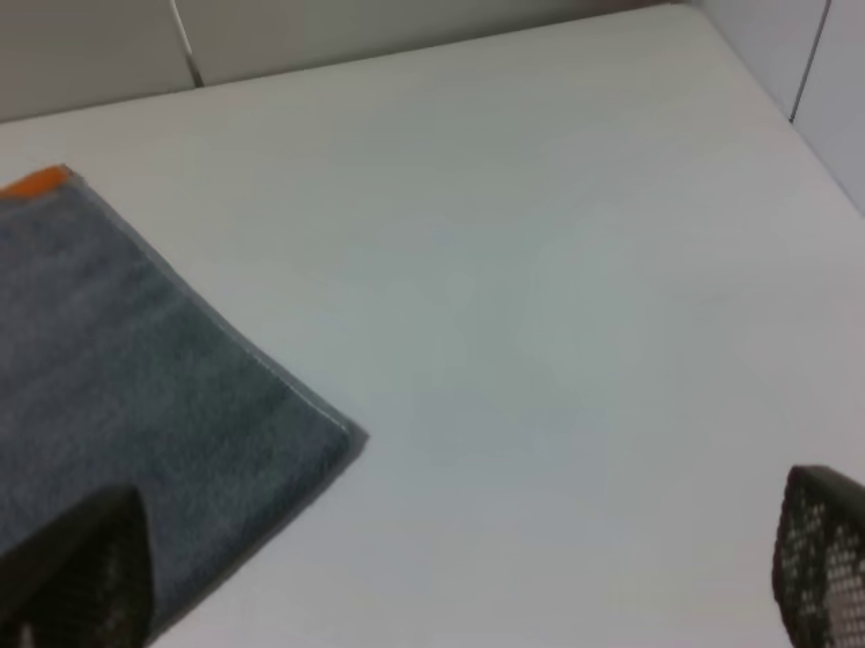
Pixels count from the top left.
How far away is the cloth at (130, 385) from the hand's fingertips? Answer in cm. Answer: about 38 centimeters
